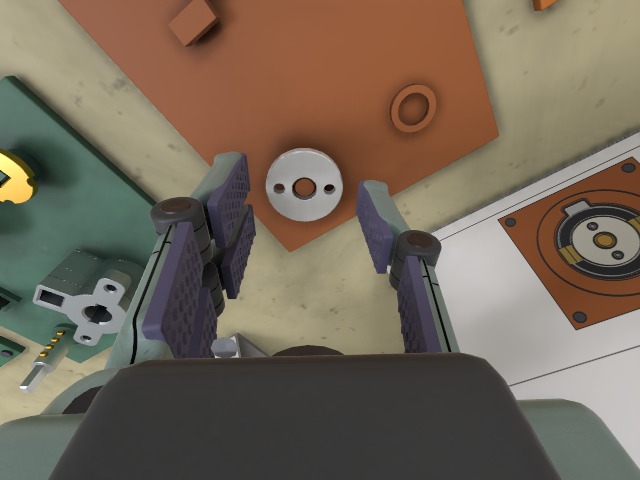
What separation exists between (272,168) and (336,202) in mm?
38

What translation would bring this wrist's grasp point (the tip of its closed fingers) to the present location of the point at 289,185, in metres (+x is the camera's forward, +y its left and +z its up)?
(0.019, 0.009, 0.017)

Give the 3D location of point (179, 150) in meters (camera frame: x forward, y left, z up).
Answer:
(0.161, 0.077, 0.049)

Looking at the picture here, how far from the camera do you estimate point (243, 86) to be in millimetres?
139

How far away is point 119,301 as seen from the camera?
0.171 metres

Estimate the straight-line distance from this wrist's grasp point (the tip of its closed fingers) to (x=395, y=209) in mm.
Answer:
39

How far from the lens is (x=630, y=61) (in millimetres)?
145

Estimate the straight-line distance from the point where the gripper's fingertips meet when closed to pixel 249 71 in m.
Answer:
0.071

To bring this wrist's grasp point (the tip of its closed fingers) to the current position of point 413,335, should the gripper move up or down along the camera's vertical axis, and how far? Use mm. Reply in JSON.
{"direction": "down", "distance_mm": 36}

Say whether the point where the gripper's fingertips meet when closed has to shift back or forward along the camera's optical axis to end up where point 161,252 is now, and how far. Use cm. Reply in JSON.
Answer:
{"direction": "back", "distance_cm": 5.9}

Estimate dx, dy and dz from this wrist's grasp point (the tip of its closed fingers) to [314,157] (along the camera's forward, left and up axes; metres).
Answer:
(0.011, -0.004, 0.029)

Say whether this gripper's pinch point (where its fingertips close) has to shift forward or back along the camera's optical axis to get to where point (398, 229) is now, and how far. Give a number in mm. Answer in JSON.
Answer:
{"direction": "back", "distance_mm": 24}

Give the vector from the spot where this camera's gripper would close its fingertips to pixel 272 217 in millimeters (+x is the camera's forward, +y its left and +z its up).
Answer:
(49, 23, 3)

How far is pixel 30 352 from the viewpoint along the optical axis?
0.257m

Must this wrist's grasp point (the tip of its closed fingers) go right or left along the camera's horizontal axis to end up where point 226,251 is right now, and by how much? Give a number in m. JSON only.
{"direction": "left", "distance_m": 0.030}

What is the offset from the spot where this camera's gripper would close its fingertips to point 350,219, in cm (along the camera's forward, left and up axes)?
(5.9, -2.7, 0.2)

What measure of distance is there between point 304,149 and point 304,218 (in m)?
0.038

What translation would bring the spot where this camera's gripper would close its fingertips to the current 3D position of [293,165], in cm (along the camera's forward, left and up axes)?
(1.3, 0.6, 2.5)

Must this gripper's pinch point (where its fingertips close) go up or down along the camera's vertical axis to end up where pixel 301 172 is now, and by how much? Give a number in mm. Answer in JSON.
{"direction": "up", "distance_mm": 22}

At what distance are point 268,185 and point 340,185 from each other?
0.037 meters
